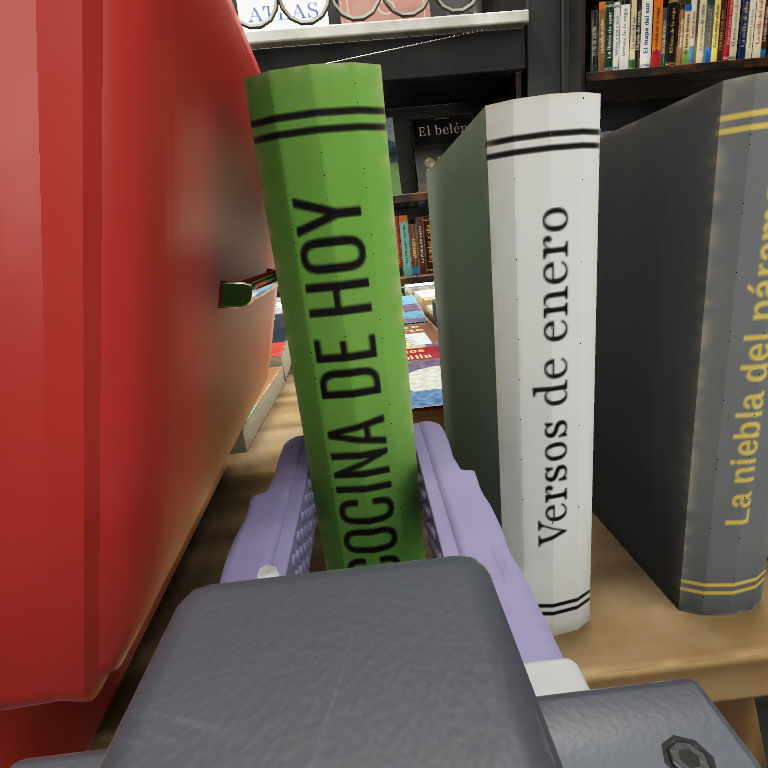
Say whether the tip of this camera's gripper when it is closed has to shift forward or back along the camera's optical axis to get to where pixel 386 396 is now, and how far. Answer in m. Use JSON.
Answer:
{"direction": "back", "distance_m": 0.040}

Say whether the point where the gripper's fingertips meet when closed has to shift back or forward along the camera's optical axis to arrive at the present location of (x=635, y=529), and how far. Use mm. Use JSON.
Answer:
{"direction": "forward", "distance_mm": 32}

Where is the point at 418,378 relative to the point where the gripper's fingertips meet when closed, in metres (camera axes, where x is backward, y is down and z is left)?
(-0.219, -0.028, -0.035)

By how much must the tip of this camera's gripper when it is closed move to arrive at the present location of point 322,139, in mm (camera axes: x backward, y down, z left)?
(60, -78, 7)

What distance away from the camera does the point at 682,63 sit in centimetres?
163.8

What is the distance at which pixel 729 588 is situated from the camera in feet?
0.548

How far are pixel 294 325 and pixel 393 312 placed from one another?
0.084ft

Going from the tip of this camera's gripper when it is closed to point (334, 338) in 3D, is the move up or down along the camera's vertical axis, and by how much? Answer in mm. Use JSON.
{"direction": "up", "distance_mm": 35}

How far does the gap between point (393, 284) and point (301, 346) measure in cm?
2.9

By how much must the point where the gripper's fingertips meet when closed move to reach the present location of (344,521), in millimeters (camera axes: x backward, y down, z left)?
(29, 17, 5)

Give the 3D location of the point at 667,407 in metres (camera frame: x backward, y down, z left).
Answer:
(-0.167, 0.008, -0.100)

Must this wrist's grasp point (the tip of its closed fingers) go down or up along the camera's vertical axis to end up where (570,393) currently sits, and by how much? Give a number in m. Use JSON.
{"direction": "up", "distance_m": 0.020}

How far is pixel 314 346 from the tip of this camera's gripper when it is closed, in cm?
5.7

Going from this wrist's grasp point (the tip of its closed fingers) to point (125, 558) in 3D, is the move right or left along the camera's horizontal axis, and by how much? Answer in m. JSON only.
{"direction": "left", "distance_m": 0.046}

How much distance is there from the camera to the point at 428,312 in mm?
843

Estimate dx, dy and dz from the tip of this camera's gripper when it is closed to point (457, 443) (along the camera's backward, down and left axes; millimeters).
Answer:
(-72, 7, -43)

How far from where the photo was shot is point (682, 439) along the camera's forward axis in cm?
16.1

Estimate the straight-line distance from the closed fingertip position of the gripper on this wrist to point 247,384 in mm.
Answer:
86

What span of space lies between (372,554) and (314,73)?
0.124 metres

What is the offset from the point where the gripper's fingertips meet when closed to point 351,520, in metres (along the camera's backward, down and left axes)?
(0.029, 0.016, 0.003)
